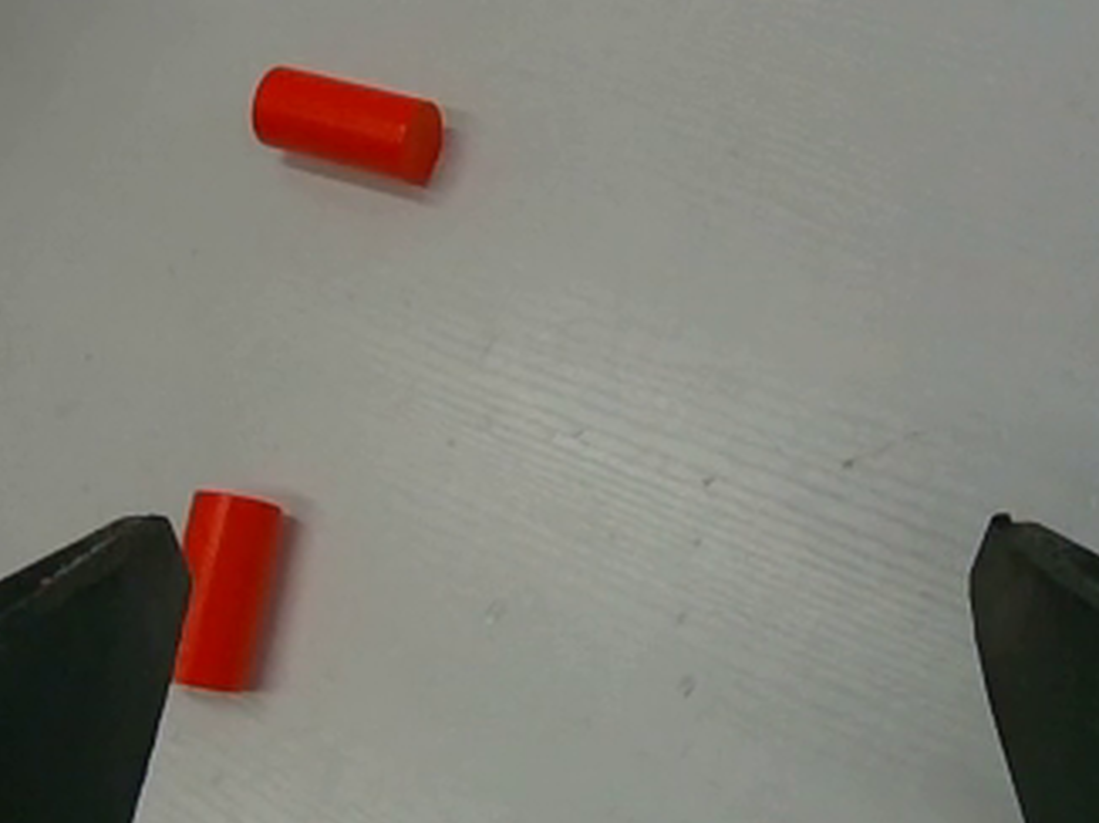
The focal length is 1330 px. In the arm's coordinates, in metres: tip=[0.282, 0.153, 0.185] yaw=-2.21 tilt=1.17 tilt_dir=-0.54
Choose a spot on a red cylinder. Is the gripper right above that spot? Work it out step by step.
Red cylinder: at (321, 116)
Where the gripper would land: (751, 676)
Offset right in the picture ≈ -0.109 m
Offset up in the picture ≈ 0.150 m
Picture right, in the arm's axes = (cos(yaw), sin(yaw)) = (cos(-2.21), sin(-2.21)) = (-0.597, -0.803)
Picture up, in the arm's axes = (-sin(yaw), cos(yaw)) = (0.803, -0.597)
Move = offset right × picture right + offset up × picture up = -0.109 × (-0.597, -0.803) + 0.150 × (0.803, -0.597) = (0.186, -0.002) m
Target = tip + move = (0.282, 0.153) + (0.186, -0.002) = (0.468, 0.151) m
Distance to move = √(0.186² + (-0.002)²) = 0.186 m
Lined up (within 0.02 m)? 0.186 ≥ 0.02, so no
